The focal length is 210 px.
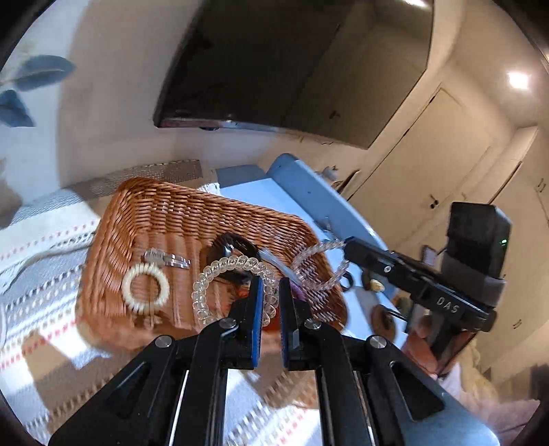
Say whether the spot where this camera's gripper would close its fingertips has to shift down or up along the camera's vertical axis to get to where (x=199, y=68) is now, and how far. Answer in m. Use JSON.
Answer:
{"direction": "up", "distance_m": 0.157}

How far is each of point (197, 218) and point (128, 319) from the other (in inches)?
6.13

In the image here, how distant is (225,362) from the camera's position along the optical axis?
0.217 feet

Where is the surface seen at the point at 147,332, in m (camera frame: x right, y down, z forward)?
(-0.094, 0.079, 0.124)

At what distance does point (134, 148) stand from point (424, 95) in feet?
7.358

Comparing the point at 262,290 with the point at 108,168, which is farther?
the point at 108,168

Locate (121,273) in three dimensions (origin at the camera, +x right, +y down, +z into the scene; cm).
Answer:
(-15.5, 4.7, 17.2)

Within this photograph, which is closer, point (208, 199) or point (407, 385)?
point (407, 385)

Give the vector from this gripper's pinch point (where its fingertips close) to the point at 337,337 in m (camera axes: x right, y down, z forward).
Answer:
(0.025, 0.006, -0.061)

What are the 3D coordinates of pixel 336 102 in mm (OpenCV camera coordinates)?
(114, -223, 316)

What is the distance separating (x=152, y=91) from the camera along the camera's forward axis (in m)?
0.186

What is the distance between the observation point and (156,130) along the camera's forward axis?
24.2 cm

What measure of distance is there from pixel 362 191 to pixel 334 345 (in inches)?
99.45

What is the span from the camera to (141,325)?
158 millimetres

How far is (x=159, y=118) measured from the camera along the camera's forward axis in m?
0.135

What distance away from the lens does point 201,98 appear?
0.147 metres

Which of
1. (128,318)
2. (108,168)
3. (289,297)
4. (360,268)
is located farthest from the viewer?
(360,268)

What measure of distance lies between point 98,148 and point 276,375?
1.170 ft

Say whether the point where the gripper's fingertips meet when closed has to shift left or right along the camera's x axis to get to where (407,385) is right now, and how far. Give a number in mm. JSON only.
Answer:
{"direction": "right", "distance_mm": 45}

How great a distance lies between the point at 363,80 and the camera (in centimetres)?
30.5

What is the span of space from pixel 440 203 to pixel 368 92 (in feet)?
6.925

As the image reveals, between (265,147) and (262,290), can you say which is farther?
(265,147)

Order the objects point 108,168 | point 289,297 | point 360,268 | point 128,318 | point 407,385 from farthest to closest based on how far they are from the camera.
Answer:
point 360,268, point 108,168, point 128,318, point 289,297, point 407,385

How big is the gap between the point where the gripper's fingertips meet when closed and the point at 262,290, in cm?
2.2

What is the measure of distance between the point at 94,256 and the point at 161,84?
0.208 meters

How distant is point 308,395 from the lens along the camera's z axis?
0.204m

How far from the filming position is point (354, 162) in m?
1.495
